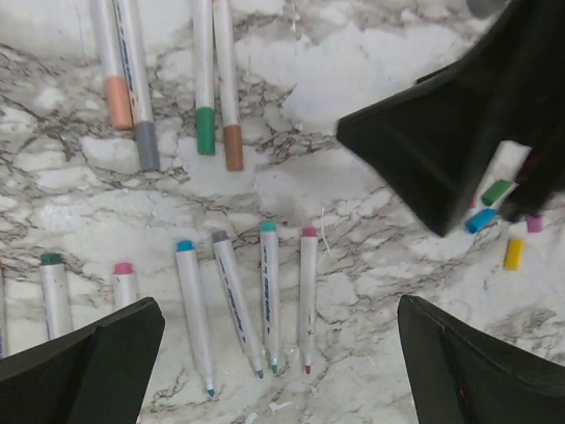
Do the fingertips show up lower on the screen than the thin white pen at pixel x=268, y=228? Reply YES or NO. YES.
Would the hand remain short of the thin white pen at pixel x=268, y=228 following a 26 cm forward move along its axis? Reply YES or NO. NO
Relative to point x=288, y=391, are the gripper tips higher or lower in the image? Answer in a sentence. The gripper tips are higher in the image.
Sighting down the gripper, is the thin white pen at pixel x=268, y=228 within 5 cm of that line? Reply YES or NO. NO
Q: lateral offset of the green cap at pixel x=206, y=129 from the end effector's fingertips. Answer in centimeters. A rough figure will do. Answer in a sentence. The lateral offset of the green cap at pixel x=206, y=129 from the gripper fingertips is 5 cm left.
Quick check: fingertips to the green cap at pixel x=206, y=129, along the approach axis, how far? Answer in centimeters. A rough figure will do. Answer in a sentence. Looking down the gripper's axis, the fingertips are behind the green cap at pixel x=206, y=129 by 16 cm.
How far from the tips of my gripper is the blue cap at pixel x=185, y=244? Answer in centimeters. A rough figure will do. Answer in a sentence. The distance separating the blue cap at pixel x=185, y=244 from the fingertips is 15 cm.
